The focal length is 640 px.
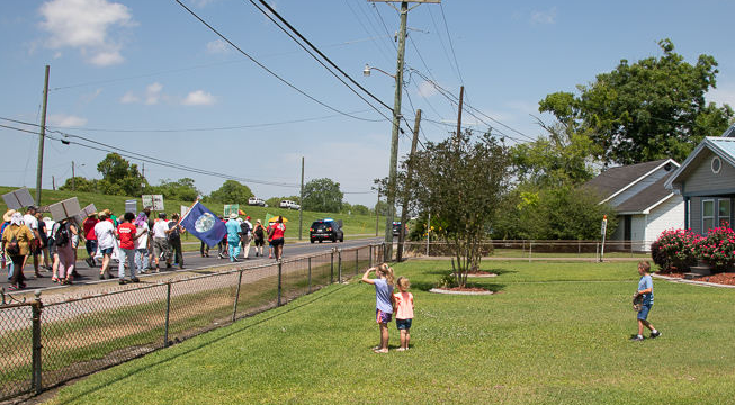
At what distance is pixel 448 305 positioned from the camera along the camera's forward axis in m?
15.1

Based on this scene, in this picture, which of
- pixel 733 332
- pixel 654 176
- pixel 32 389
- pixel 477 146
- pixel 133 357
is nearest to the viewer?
pixel 32 389

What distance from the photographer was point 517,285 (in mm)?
20353

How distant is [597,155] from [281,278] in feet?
157

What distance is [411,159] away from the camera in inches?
744

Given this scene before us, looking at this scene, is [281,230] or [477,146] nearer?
[477,146]

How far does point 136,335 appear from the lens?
8.95m

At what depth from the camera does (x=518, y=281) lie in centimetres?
2159

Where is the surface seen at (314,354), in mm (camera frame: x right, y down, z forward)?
(-729, 2091, 8730)

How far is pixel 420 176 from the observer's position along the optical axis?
18447 millimetres

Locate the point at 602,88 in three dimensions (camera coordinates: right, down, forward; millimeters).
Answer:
(20231, -9851, 55808)

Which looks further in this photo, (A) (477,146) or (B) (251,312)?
(A) (477,146)

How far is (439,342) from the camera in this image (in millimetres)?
10074

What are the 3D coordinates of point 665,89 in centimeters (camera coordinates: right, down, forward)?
(2532, -963, 5534)

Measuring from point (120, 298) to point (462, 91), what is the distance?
3155 centimetres

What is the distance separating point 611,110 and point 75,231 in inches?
1971

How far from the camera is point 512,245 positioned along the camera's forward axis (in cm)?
3433

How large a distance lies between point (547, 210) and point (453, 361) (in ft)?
107

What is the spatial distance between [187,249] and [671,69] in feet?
148

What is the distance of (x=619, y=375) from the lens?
781cm

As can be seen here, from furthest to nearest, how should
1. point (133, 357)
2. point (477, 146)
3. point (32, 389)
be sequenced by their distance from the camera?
1. point (477, 146)
2. point (133, 357)
3. point (32, 389)

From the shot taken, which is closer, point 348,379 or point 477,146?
point 348,379

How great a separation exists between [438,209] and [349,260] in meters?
4.68
